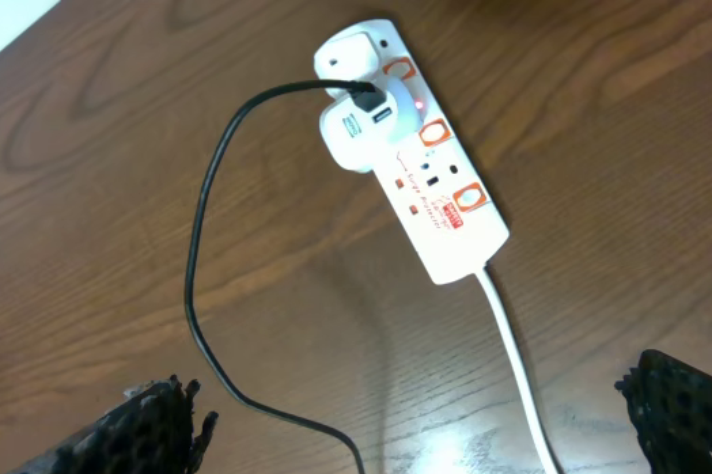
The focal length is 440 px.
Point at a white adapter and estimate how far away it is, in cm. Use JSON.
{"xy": [393, 137], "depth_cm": 29.9}
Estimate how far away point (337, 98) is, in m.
0.34
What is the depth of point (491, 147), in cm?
33.4
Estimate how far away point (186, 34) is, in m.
0.39
